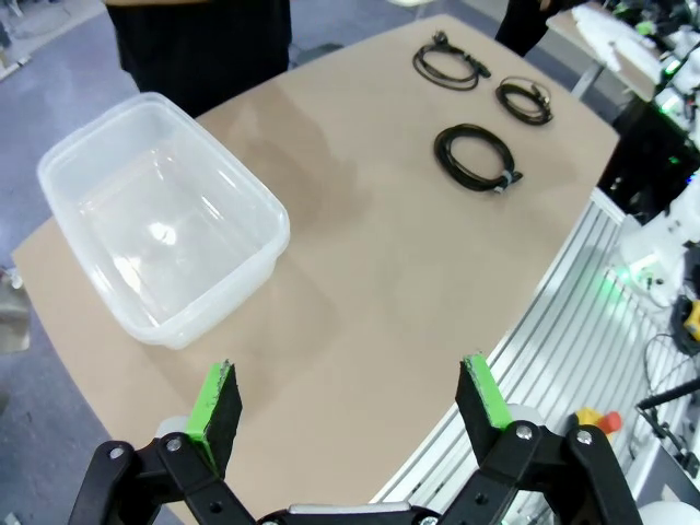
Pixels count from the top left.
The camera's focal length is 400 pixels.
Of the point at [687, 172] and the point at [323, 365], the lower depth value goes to the point at [323, 365].
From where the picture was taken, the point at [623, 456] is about 23.5 inches away.
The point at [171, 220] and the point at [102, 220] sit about 4.3 inches from each other.
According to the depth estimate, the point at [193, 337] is 17.1 inches from the camera.
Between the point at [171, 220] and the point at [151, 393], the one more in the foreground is the point at [151, 393].
